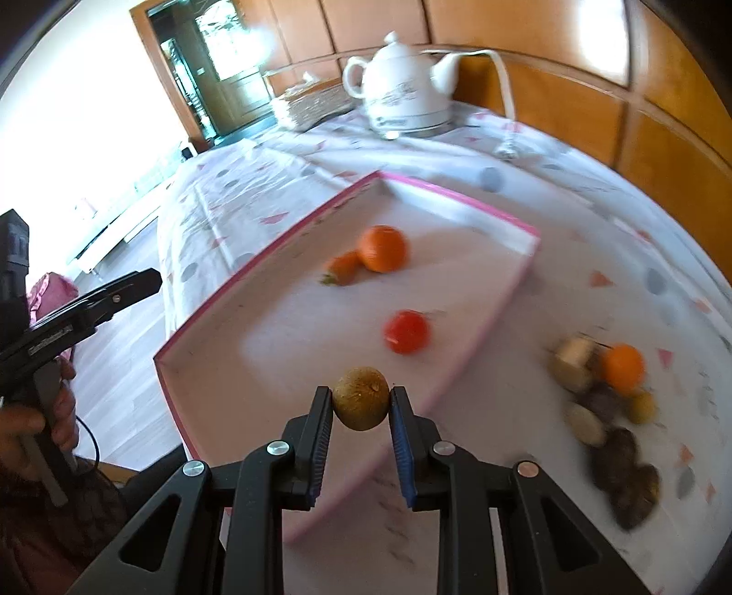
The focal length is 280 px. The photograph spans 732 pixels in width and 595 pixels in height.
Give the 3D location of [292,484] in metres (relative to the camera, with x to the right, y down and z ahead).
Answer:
(-0.019, 0.045, 0.066)

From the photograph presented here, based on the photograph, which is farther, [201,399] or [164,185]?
[164,185]

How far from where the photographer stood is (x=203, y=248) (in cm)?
33.2

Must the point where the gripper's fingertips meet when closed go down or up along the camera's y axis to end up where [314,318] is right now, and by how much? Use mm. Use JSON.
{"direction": "up", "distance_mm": 38}

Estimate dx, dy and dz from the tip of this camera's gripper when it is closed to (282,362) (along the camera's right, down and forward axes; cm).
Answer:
(-6.1, -0.4, 7.7)

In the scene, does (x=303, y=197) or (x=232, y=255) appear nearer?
(x=232, y=255)

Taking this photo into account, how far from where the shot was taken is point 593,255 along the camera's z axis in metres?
0.207

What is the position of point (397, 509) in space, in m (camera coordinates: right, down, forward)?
(0.022, 0.113, 0.139)

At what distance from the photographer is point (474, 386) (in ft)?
0.564

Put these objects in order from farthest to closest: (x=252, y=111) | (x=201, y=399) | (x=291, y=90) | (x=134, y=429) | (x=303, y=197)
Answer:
1. (x=252, y=111)
2. (x=134, y=429)
3. (x=291, y=90)
4. (x=303, y=197)
5. (x=201, y=399)

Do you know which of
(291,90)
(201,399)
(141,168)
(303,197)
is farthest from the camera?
(141,168)

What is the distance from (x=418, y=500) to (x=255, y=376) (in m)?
0.171

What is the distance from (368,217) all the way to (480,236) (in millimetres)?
114

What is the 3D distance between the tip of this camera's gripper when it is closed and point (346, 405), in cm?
2.3

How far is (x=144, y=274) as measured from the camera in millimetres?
149

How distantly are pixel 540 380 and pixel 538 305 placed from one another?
0.209 feet

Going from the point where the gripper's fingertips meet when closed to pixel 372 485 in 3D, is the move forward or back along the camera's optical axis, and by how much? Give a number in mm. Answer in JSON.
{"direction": "forward", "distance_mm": 21}

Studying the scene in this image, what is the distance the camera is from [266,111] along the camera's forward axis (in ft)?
10.501

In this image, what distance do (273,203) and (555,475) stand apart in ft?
1.388

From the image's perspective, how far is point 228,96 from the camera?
9.110 feet

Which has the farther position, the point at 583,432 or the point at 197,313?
the point at 197,313

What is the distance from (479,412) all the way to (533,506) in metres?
0.119

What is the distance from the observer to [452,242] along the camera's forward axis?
0.779 ft

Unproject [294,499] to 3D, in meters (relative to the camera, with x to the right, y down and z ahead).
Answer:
(-0.018, 0.048, 0.063)

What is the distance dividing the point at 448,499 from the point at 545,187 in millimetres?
312

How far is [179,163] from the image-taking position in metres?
1.671

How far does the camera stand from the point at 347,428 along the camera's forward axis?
0.170 metres
